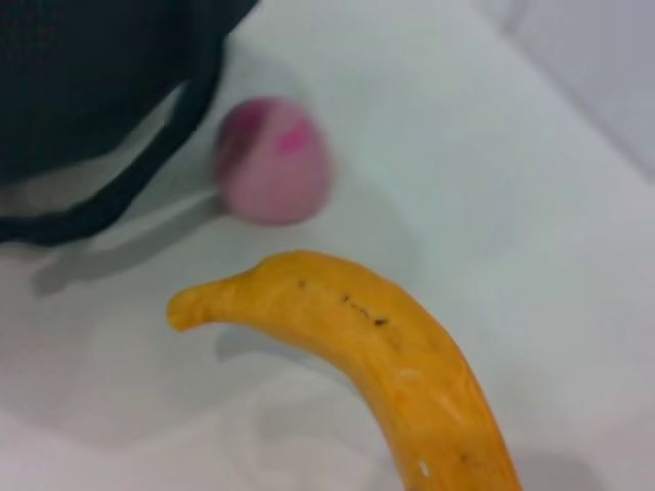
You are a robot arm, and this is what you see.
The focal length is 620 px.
1. Depth reading at the point at x=598, y=72 in m? Roughly is fine. Reply in plain English.
Close to 0.40 m.
2. Report the depth value at the point at x=80, y=51. (in m) Roughly is fine. Reply in plain English.
The depth is 0.23 m.
3. Answer this for the image: the point at x=3, y=400 closer to the camera than the point at x=489, y=57?
yes
